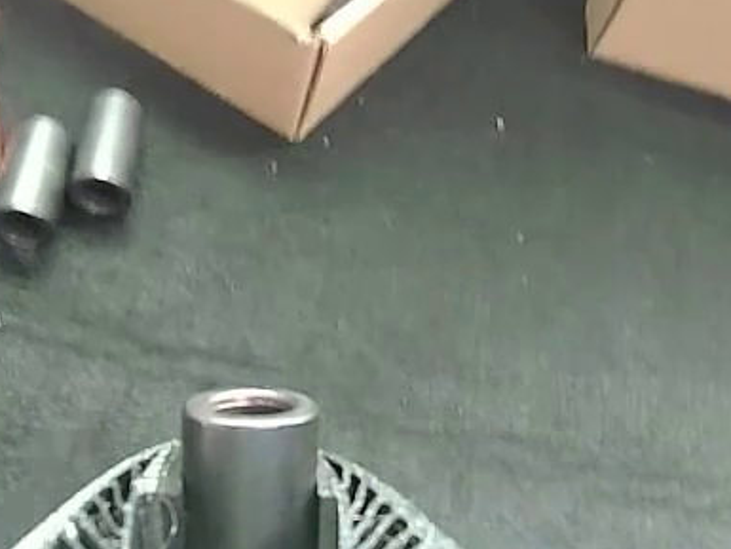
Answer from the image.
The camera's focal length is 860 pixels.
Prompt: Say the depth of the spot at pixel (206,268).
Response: About 0.245 meters

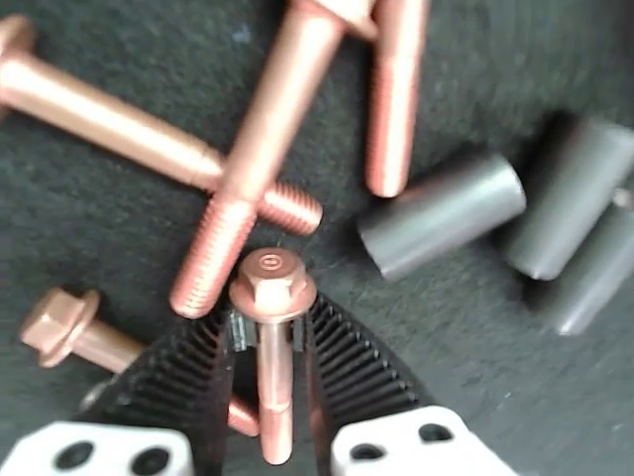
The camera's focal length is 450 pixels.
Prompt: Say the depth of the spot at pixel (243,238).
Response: About 0.097 meters

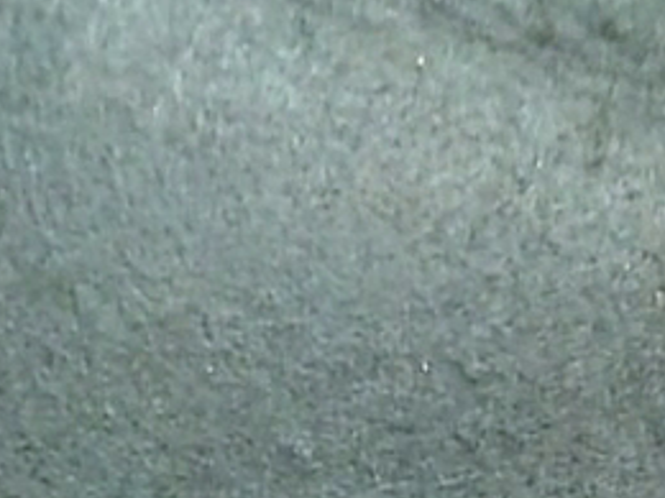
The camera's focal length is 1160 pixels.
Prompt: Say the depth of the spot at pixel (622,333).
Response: About 0.158 meters

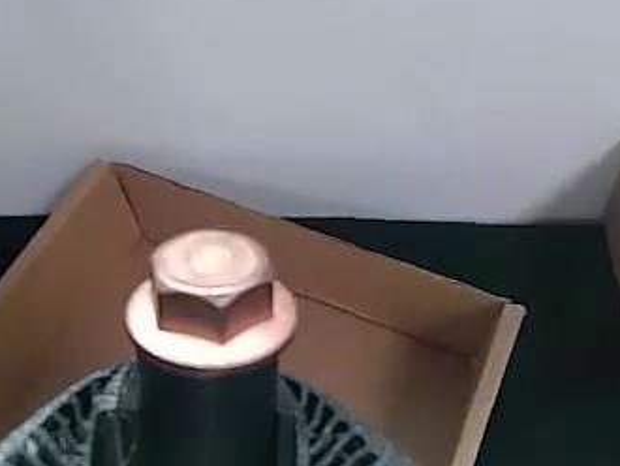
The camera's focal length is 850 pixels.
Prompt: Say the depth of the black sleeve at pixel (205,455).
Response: About 0.114 meters

